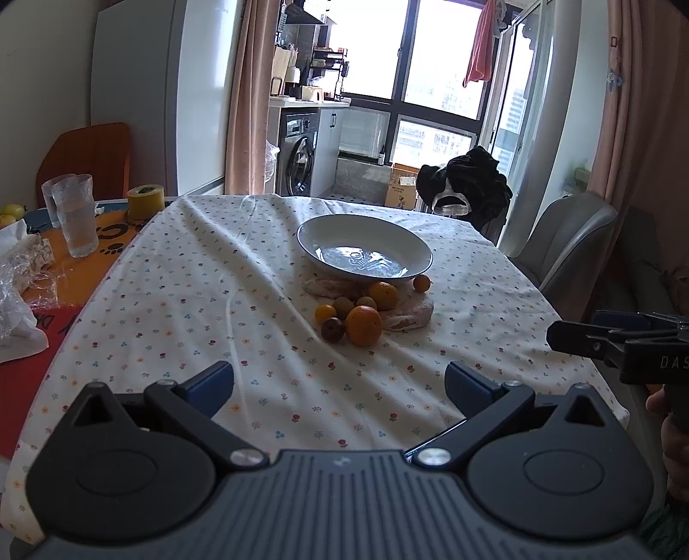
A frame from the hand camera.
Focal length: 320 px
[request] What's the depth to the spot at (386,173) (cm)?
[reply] 286.1 cm
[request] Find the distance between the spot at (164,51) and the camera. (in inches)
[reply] 28.6 in
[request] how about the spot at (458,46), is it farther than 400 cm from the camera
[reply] no
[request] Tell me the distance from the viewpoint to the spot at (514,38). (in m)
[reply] 1.532 m
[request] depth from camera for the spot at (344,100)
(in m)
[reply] 2.623 m
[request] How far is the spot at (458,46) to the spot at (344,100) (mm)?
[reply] 1198 mm
